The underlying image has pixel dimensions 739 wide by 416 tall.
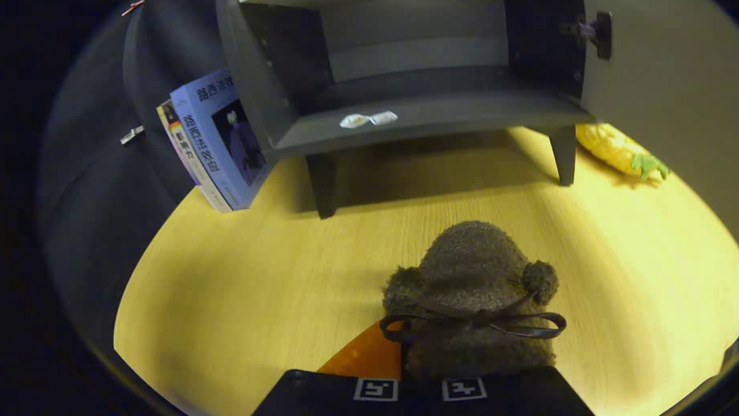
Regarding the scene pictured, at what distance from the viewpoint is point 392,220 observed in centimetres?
31.1

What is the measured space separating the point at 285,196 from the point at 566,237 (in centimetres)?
39.5

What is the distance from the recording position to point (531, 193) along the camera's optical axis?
0.288 metres

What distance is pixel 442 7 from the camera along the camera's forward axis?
1.094 feet

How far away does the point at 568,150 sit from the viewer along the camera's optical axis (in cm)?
25.0

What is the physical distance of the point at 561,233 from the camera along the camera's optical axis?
0.765 ft

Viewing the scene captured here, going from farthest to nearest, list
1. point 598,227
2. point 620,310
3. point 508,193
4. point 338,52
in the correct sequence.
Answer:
point 338,52 > point 508,193 > point 598,227 > point 620,310

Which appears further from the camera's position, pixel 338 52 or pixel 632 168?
pixel 338 52

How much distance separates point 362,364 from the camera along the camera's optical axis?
91mm

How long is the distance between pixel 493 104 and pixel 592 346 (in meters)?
0.298

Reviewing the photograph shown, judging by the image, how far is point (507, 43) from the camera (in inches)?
14.25

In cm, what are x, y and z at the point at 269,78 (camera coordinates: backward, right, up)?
(-24.0, -11.7, 15.6)

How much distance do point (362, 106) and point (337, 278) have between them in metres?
0.226

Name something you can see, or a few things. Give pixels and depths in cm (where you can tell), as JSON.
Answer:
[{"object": "grey shoe cabinet", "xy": [417, 117], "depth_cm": 23.9}, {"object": "wooden tabletop", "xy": [240, 278], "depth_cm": 29.6}, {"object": "brown fuzzy shoe", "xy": [472, 287], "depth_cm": 11.9}, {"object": "cabinet door", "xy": [675, 109]}]

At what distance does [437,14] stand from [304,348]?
1.967 feet

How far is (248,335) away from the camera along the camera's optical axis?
9.19 inches

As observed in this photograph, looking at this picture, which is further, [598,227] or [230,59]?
[598,227]

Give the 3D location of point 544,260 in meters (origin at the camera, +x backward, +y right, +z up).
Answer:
(-0.217, 0.172, -0.063)
